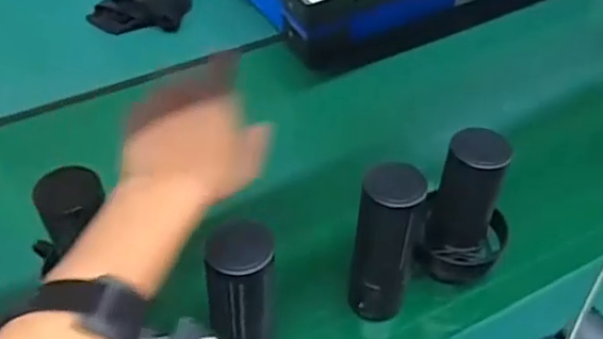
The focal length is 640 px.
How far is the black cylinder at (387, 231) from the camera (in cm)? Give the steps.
Opposite edges: (400, 162), (368, 320)
True size ≈ 14.4 cm
Size in the image = √((400 − 368)² + (320 − 162)²) = 161 px
Depth = focal length × true size / size in the image = 640 × 14.4 / 161 = 57.2 cm
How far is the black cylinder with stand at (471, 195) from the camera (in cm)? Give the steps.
Opposite edges: (479, 127), (456, 284)
True size ≈ 15.1 cm
Size in the image = √((479 − 456)² + (284 − 127)²) = 159 px
Depth = focal length × true size / size in the image = 640 × 15.1 / 159 = 60.8 cm
